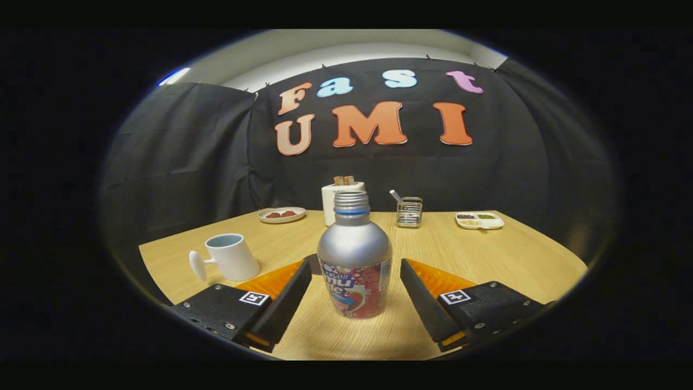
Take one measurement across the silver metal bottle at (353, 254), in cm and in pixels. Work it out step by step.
Real size ≈ 7.0 cm
Endpoints: (319, 264), (391, 245)
Apparent size = sqrt((391 - 319)^2 + (264 - 245)^2) = 74 px
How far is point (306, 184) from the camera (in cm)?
96.7
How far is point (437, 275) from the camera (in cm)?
11.1
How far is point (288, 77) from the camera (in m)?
0.86
